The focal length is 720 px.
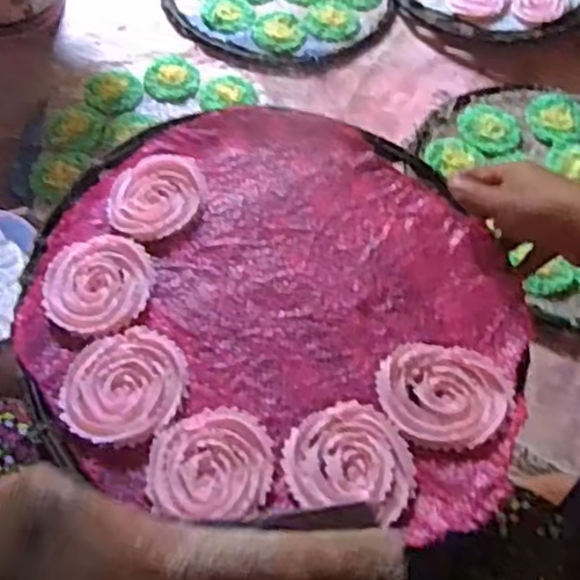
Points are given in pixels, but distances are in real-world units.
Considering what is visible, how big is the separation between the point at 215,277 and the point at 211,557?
28.8cm

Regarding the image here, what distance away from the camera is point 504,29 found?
3.397ft

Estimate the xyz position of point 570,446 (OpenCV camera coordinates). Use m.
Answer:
(0.280, 0.154, 0.775)

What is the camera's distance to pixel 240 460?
47.5 cm

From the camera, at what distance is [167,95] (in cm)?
98.2

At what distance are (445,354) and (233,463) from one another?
16.8 centimetres

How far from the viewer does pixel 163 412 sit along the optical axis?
19.25 inches

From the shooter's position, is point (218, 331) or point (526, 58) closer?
point (218, 331)

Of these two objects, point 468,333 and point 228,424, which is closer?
point 228,424

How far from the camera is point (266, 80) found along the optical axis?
101.2cm

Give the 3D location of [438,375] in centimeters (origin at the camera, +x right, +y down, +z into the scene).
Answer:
(10.1, 5.7, 51.8)

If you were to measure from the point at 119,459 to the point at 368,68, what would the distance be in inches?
29.54

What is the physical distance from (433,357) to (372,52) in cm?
67.2

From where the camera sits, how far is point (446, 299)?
1.838 feet

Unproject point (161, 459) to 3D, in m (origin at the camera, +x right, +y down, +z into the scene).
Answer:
(-0.083, 0.107, 0.471)

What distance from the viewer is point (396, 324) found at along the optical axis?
0.545 m

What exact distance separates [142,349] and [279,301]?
4.27 inches

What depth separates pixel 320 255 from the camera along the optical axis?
57.1 cm

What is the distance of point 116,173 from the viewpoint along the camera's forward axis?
590 mm

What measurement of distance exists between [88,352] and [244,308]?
11.8 centimetres

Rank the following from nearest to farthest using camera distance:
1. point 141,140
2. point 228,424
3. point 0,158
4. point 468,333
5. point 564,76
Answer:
point 228,424 → point 468,333 → point 141,140 → point 0,158 → point 564,76

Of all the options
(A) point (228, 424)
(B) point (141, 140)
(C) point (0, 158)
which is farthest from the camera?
(C) point (0, 158)
